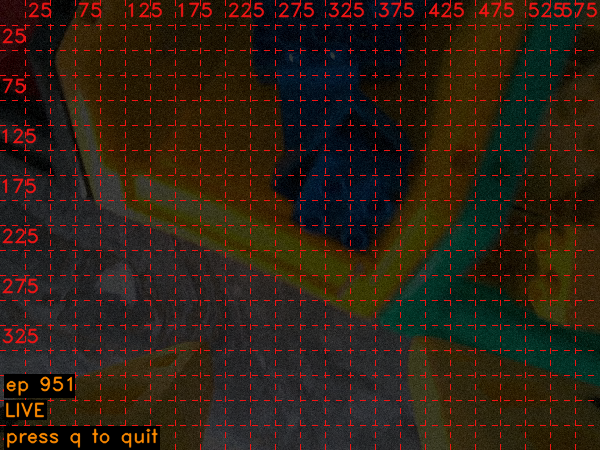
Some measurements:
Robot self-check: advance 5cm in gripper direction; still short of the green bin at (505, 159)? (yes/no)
No
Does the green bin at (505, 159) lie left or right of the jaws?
right
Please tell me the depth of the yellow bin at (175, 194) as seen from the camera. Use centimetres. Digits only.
14.3
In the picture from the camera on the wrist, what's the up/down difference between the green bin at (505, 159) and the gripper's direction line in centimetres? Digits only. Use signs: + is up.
4.0
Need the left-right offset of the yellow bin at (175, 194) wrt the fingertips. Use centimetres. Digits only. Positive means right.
-4.9
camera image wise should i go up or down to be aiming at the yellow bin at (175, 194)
up
